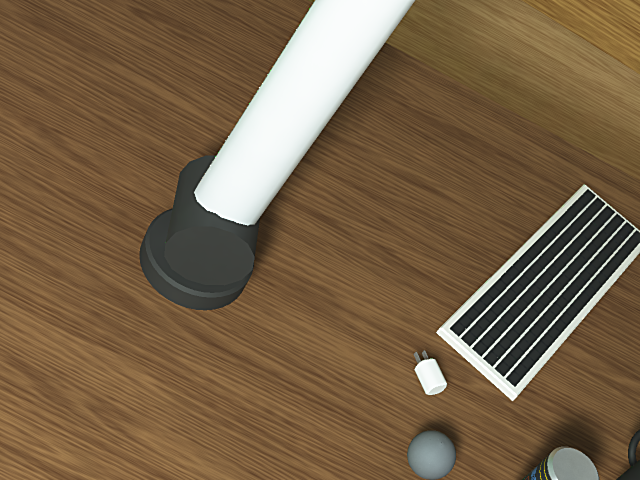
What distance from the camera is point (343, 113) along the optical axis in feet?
5.754

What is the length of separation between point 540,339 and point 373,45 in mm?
593

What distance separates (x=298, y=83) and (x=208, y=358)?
1.222ft

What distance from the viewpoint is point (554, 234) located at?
5.700 ft

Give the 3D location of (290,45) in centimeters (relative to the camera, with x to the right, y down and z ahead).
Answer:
(-2.9, -19.4, 120.0)

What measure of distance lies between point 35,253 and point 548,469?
2.080ft

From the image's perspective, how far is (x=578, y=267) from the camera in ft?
5.620

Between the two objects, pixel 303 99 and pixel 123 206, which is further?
pixel 123 206

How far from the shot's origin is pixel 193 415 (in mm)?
1347

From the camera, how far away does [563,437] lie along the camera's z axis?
5.019 feet

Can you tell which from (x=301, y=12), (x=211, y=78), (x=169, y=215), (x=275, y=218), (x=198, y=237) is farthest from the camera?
(x=301, y=12)

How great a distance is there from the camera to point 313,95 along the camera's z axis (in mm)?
1203

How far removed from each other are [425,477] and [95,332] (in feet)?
1.353

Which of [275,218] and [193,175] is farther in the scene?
[275,218]

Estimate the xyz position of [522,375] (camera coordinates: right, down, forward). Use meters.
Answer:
(0.260, 0.174, 1.545)

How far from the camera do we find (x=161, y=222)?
1.454 meters

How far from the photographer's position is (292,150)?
126.7 cm

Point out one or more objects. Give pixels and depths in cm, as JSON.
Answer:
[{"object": "plug", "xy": [429, 375], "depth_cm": 147.8}]
